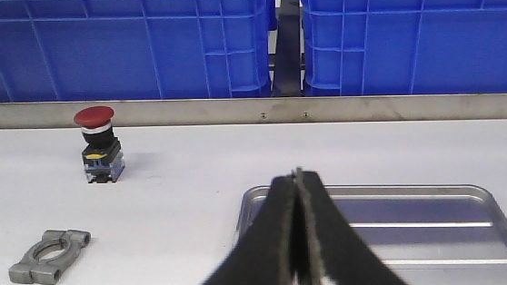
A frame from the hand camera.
[request] Tell the distance of the fingers tips to the silver tray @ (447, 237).
[reply] 31.2 cm
